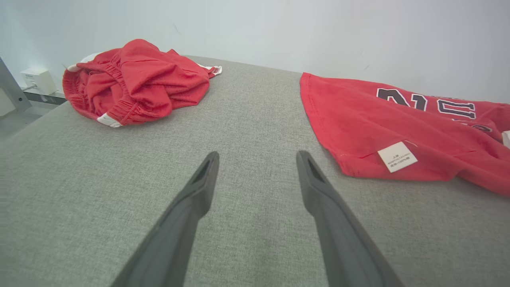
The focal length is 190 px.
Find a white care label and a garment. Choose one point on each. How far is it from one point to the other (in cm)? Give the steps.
White care label: at (397, 156), depth ≈ 18.8 cm
Garment: at (133, 82), depth ≈ 21.5 cm
Difference in the image plane ≈ 29.3 cm
Depth difference = 21.5 − 18.8 = 2.7 cm
Distance = √(difference in the image plane² + depth difference²) = √(29.3² + 2.7²) = 29.4 cm
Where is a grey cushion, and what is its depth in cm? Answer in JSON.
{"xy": [96, 176], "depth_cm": 17.9}
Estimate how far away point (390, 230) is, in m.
0.167
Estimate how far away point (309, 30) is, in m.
0.519
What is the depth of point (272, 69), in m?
0.395
